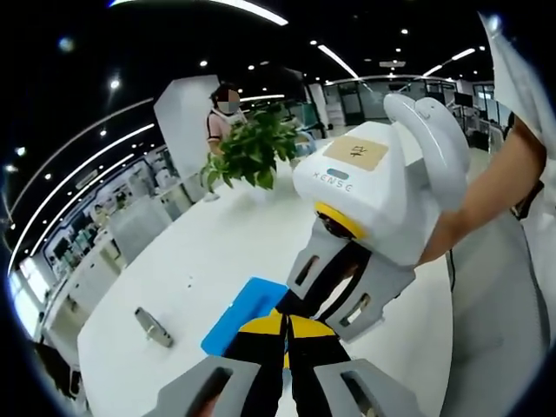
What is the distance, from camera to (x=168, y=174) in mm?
2821

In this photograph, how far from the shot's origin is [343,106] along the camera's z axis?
433.1 centimetres

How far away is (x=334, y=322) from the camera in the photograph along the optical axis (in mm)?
109

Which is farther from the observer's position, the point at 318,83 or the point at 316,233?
the point at 318,83

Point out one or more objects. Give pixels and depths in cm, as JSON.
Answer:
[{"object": "grey metal block", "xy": [154, 327], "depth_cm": 25.9}, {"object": "potted plant", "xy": [254, 152], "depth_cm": 54.1}]

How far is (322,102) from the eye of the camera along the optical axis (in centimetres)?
441.1

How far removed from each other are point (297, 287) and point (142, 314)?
1.331 ft

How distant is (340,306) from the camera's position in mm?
110

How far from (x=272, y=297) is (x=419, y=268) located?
11.62 inches

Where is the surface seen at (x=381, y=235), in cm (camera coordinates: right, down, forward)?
(3.5, 0.4, 6.1)

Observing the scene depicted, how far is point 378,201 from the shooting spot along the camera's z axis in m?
0.055

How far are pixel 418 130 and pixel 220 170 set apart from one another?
64.8 centimetres

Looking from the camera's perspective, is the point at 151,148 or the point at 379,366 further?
the point at 151,148

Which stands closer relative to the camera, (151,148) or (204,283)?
(204,283)

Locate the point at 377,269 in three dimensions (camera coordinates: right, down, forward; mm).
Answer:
(55, 27, 99)

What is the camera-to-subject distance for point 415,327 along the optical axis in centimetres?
19.9

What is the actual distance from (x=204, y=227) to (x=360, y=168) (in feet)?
2.454

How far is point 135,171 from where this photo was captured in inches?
126.46
